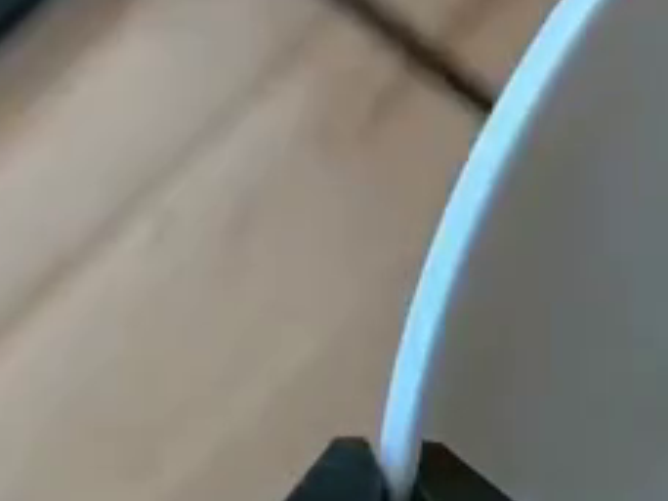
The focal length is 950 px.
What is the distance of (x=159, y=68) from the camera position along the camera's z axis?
0.397 metres

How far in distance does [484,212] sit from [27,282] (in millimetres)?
299

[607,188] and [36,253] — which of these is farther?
[36,253]

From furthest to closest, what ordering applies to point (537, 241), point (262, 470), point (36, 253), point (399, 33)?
point (399, 33) → point (36, 253) → point (262, 470) → point (537, 241)

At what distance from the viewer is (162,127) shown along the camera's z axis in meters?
0.388

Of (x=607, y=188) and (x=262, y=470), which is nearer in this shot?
(x=607, y=188)

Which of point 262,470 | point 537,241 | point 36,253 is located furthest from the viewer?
point 36,253

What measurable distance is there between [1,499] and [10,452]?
0.68 inches

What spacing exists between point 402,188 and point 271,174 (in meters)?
0.052

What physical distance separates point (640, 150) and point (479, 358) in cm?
3.0

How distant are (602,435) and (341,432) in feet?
0.763

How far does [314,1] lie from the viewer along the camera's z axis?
1.331 feet

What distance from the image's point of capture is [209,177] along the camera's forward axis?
0.380 m

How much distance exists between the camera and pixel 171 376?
35.3cm

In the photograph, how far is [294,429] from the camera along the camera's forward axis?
0.345m

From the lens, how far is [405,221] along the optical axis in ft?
1.220

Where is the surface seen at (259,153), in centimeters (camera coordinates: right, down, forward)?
(-3.0, -3.8, 38.3)

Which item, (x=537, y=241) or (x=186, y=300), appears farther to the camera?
(x=186, y=300)

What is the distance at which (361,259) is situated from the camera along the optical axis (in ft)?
1.204

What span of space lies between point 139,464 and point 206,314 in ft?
0.201

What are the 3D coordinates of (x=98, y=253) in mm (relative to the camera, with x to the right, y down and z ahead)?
(-93, 2, 371)

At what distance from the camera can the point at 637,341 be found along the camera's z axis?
0.118 meters

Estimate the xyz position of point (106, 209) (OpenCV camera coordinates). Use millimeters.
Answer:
(-90, -16, 376)
